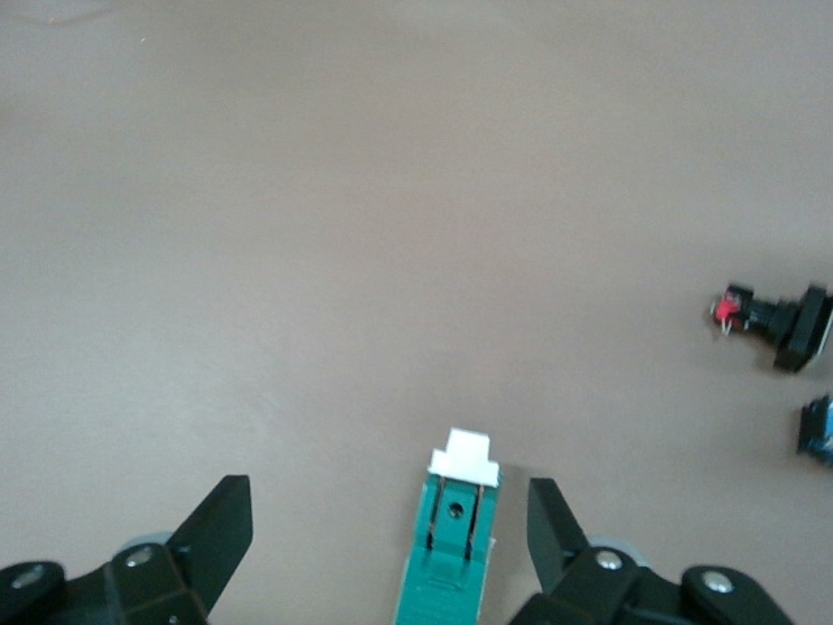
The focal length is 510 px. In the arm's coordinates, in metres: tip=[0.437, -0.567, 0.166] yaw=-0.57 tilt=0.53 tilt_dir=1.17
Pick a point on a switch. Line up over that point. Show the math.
Switch: pixel (456, 548)
Going straight down, the gripper lands at: (426, 524)
Gap right in the image: about 0.016 m
Gap up in the image: about -0.012 m
Image right, in the arm's axes = (cos(yaw), sin(yaw)) = (cos(-0.57), sin(-0.57)) = (0.842, -0.540)
Image up, in the arm's axes = (-sin(yaw), cos(yaw)) = (0.540, 0.842)
Move = gap right * image right + gap up * image up = 0.016 * (0.842, -0.540) + (-0.012) * (0.540, 0.842) = (0.007, -0.019) m
Goal = tip + move = (0.437, -0.567) + (0.007, -0.019) = (0.444, -0.586) m
Distance to move = sqrt(0.007^2 + (-0.019)^2) = 0.02025 m
Lined up to begin with (within 0.02 m)? 0.02025 >= 0.02, so no
